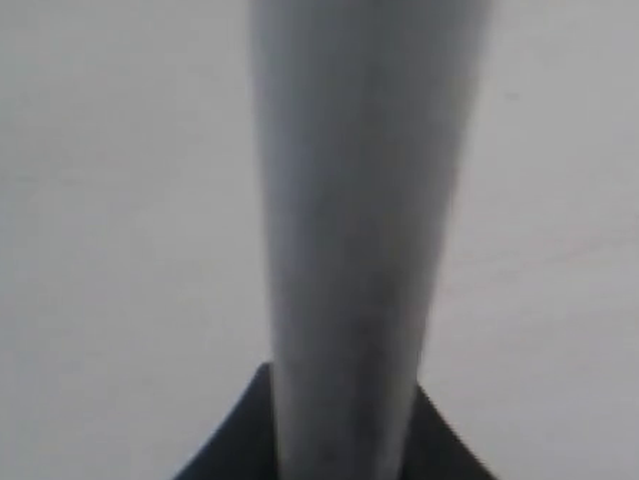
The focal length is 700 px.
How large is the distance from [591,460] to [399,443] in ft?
0.64

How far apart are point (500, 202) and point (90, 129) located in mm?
137

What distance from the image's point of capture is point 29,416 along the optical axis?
300 millimetres

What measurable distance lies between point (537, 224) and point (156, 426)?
0.559ft

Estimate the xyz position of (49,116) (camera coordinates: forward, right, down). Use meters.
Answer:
(0.239, -0.090, -0.041)

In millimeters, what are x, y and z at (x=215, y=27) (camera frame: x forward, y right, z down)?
(214, -31, -64)

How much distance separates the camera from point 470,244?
229mm

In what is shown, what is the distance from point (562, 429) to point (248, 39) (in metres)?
0.17

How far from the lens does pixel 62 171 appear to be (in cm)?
24.7

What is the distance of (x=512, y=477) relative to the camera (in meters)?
0.27

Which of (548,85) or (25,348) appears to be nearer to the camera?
(548,85)

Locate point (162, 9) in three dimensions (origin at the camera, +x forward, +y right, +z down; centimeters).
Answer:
(21.4, -4.7, -7.0)

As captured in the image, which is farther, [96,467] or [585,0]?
[96,467]

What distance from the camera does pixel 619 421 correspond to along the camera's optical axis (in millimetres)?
246

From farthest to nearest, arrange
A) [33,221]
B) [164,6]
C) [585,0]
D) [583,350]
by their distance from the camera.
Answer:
1. [33,221]
2. [583,350]
3. [164,6]
4. [585,0]

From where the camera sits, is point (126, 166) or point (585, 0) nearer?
point (585, 0)

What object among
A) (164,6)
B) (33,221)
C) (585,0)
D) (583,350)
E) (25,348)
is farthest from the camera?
(25,348)

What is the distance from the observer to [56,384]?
29.0 centimetres

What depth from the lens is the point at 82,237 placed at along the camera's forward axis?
0.26 m

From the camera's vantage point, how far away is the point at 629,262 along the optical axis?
222 mm

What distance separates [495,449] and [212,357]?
0.362ft

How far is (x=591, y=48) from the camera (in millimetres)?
196

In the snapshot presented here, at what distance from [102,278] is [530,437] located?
16.7 centimetres
